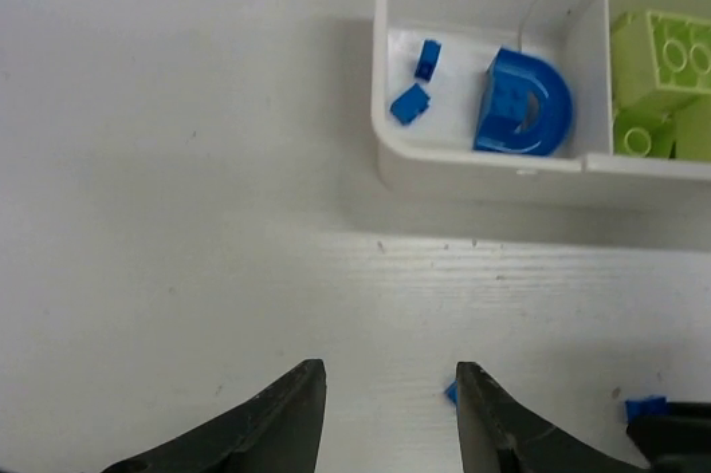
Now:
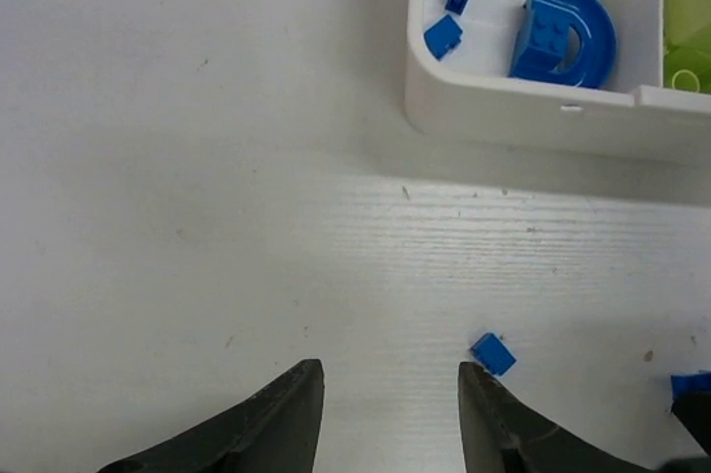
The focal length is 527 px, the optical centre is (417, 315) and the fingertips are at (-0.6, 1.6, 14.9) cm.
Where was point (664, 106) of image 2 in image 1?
[610, 171]
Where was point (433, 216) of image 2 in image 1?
[408, 268]
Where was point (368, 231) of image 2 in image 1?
[346, 284]
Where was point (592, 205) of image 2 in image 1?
[558, 252]
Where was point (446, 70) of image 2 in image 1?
[409, 144]
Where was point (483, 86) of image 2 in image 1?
[443, 159]
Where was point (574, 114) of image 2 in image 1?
[530, 178]
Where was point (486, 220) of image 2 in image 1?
[457, 270]
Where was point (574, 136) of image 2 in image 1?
[535, 193]
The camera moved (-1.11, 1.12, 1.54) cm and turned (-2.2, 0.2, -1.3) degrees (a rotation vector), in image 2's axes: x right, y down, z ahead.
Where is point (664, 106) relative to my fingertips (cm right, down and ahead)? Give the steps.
In image 1: (610, 171)
Lens distortion: small
With the camera's turn undone = (610, 171) rotated by (2.2, -0.2, 1.3) degrees = (614, 154)
Shift in x = 614 - 664 = -50 px
Pixels from centre = 614 - 417 = 197 px
Depth = (focal length * move right - pixels from centre * move ahead) / shift = (527 * (-1.11) - 197 * 1.54) / (-50) = (-584.97 - 303.38) / (-50) = -888.35 / (-50) = 17.8 cm
Right of the camera ~ 8.4 cm
Down from the camera ~ -7.2 cm
From the fingertips = (right, down, depth) - fingertips = (8.4, -7.2, 17.8) - (-0.6, 1.6, 14.9) = (9.0, -8.8, 2.9) cm
Between the fingers? no
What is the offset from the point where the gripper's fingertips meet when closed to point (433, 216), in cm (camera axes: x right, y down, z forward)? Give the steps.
In image 1: (408, 268)
Lens distortion: small
With the camera's turn undone = (408, 268) rotated by (2.2, -0.2, 1.3) degrees = (407, 247)
Shift in y = 247 - 216 = 31 px
Pixels from centre = 247 - 315 = -68 px
Depth = (focal length * move down - pixels from centre * move ahead) / shift = (527 * 1.12 - (-68) * 1.54) / 31 = (590.24 - (-104.72)) / 31 = 694.96 / 31 = 22.4 cm
Right of the camera = (x - centre x) * depth / focal length = (433 - 417) * 22.4 / 527 = 0.7 cm
Down from the camera = (y - centre y) * depth / focal length = (216 - 315) * 22.4 / 527 = -4.2 cm
From the fingertips = (right, down, depth) - fingertips = (0.7, -4.2, 22.4) - (-0.6, 1.6, 14.9) = (1.3, -5.8, 7.5) cm
Between the fingers? no
